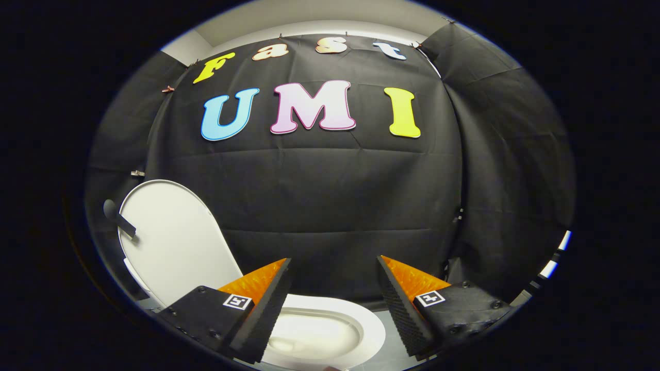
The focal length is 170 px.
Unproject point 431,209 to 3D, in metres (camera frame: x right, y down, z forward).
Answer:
(0.360, 0.091, 0.541)

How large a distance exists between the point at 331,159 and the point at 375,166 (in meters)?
0.146

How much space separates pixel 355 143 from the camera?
54.0cm

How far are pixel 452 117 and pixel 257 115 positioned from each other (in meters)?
0.839

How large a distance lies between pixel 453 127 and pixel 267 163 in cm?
78.6

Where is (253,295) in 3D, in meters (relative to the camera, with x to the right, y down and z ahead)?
(-0.047, 0.070, 0.066)

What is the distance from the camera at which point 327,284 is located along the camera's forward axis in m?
0.514

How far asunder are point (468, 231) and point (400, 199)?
348 mm

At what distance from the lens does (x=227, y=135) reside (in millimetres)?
519

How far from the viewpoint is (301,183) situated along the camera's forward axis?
52.7 cm

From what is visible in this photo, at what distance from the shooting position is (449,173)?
0.546 meters

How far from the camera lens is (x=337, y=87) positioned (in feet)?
1.788

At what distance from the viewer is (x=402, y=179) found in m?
0.541

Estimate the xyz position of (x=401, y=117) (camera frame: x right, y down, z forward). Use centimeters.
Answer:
(25.8, -31.4, 54.7)

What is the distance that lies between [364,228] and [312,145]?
1.181 ft

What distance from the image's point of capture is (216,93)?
51.5cm

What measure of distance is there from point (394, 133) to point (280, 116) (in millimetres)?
420

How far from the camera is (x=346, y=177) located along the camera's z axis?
53.3 centimetres
